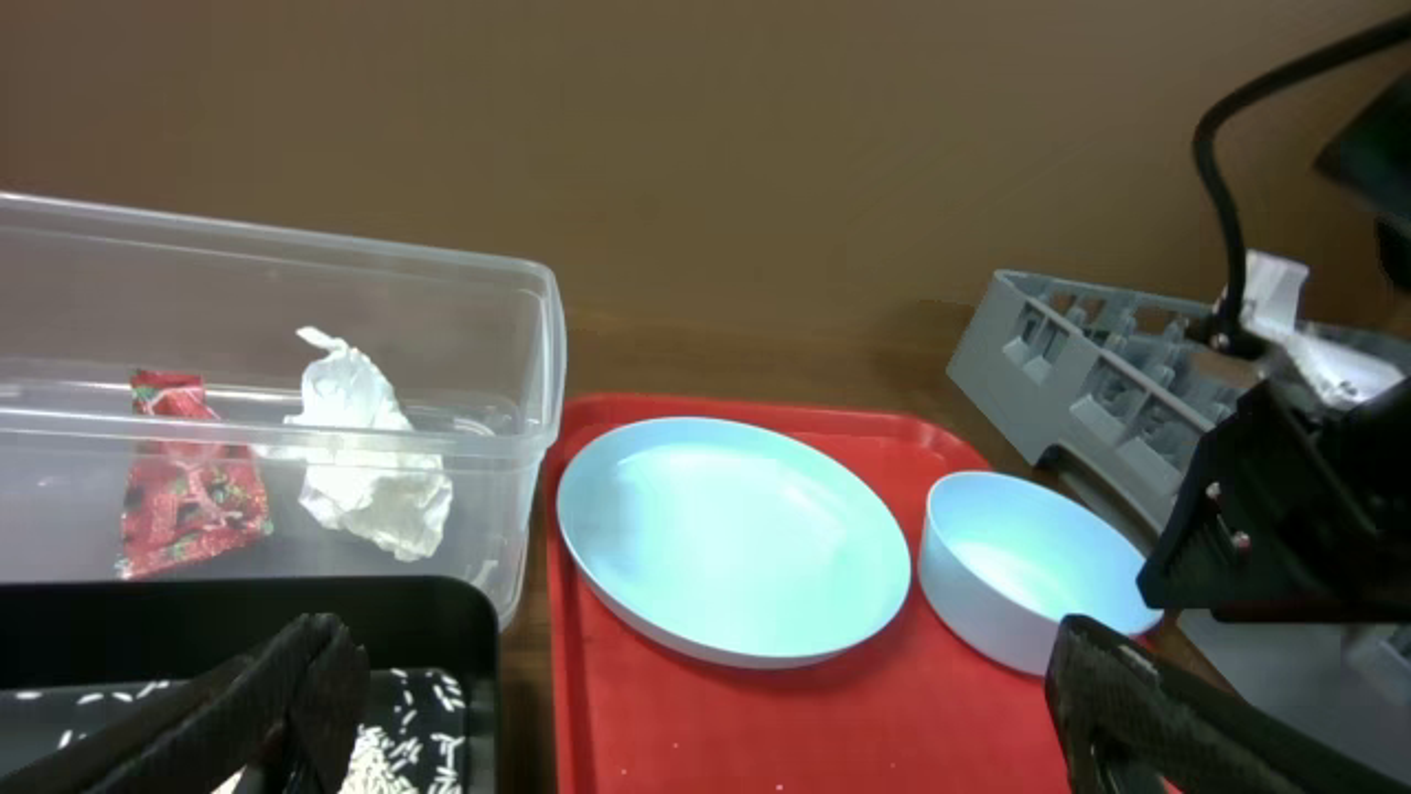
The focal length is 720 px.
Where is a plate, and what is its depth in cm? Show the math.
Location: (737, 543)
Edges: (561, 487), (902, 600)
Size in the image = √((902 − 561)² + (600 − 487)²) = 359 px
Actual size ≈ 18.1 cm
Depth = focal length × actual size ÷ size in the image = 720 × 18.1 ÷ 359 = 36.3 cm
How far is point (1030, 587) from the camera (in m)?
0.397
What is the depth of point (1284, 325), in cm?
27.8
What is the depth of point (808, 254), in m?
0.640
